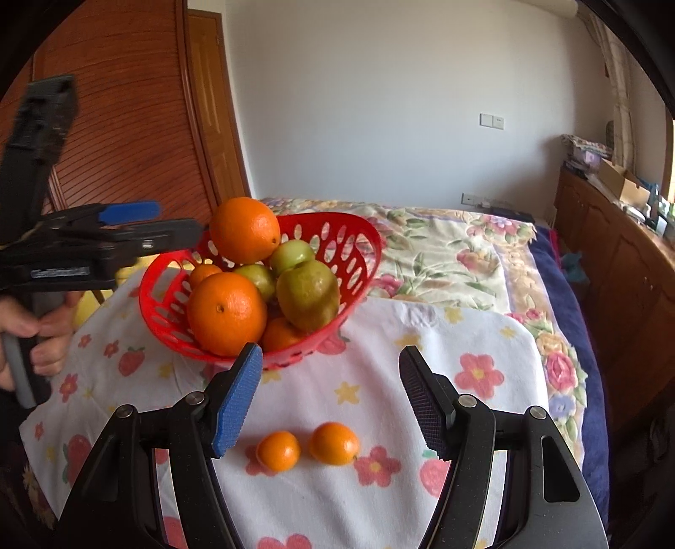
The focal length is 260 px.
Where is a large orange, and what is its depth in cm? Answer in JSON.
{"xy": [245, 230], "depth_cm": 26.4}
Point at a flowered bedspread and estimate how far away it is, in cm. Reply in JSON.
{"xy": [443, 253], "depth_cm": 85.1}
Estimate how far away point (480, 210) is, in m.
1.627
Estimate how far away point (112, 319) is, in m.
0.325
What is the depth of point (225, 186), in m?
1.917
